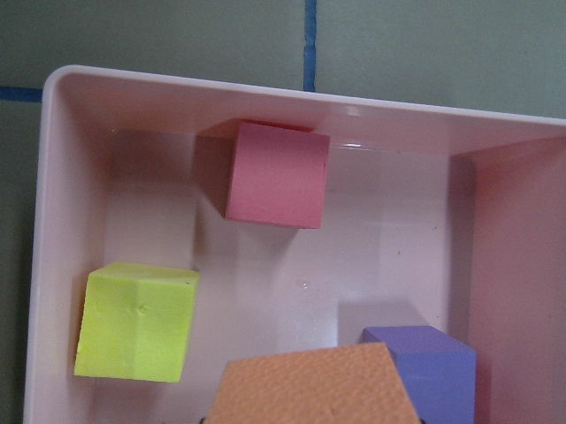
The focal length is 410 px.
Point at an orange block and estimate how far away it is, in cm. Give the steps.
Location: (345, 384)
Endpoints: (221, 383), (401, 383)
Apparent span = 401 - 221 = 180 px
Actual span ~ 5.9 cm
Depth = focal length * actual span / apparent span = 410 * 5.9 / 180 = 13.4 cm
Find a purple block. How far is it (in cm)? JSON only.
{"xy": [435, 364], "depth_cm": 28.6}
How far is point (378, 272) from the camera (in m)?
0.344
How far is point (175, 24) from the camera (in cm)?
31.6
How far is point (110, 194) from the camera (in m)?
0.304
